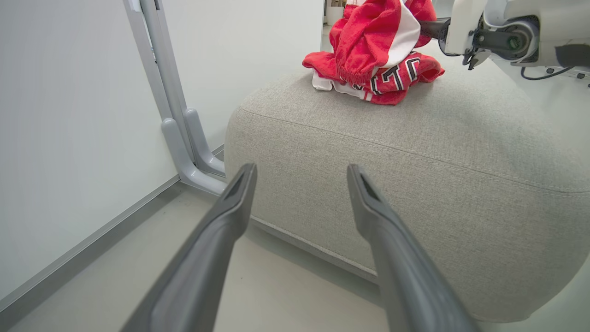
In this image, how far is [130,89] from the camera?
17.18 inches

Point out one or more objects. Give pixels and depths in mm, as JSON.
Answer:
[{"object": "seat", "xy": [415, 152], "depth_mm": 272}, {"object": "grey metal leg", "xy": [179, 139], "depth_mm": 562}]

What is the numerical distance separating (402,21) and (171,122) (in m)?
0.500

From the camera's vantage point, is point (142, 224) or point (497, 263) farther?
point (142, 224)

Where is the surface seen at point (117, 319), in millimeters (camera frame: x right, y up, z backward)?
(-312, -280, -377)

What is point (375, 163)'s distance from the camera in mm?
283

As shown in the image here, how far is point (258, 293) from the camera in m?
0.429

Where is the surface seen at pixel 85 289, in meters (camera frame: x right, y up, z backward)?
(-0.405, -0.251, -0.414)

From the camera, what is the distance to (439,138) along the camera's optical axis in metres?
0.274

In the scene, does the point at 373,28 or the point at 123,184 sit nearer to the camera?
the point at 373,28

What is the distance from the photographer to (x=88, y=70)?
36.6cm

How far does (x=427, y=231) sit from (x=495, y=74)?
0.418 m

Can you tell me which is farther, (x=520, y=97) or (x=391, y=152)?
(x=520, y=97)

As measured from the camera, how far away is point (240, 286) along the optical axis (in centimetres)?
43.9

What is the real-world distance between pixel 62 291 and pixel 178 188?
0.323 meters

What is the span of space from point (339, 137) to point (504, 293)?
0.912 ft

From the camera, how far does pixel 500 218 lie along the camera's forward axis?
237 mm

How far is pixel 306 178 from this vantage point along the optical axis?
0.325 meters
